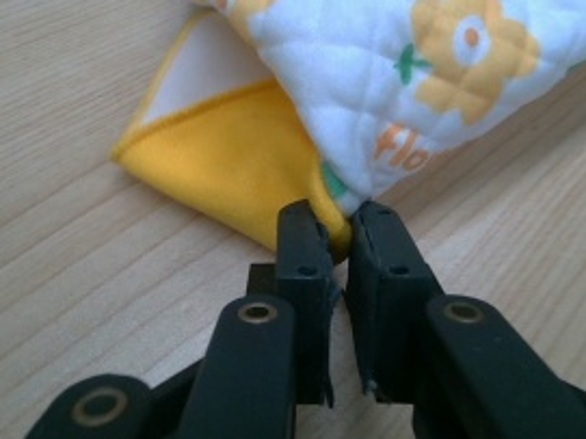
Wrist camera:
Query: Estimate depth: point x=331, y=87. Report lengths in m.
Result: roughly 0.088 meters
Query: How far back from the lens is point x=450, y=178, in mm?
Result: roughly 131 millimeters
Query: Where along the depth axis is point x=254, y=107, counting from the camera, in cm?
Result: roughly 11.3 centimeters
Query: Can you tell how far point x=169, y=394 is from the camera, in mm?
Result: roughly 66 millimeters
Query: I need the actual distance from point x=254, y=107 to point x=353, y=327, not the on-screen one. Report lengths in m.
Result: roughly 0.057 meters
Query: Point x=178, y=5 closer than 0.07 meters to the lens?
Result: no
